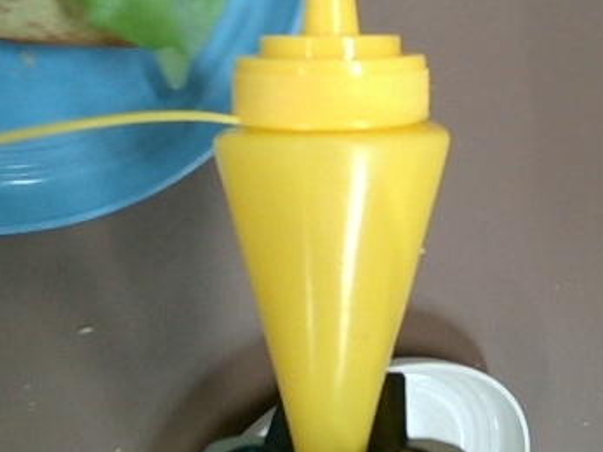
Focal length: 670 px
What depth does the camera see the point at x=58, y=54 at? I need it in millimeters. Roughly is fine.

237

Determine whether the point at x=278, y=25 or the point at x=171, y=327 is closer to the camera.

point at x=278, y=25

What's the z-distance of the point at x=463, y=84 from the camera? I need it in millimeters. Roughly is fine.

295

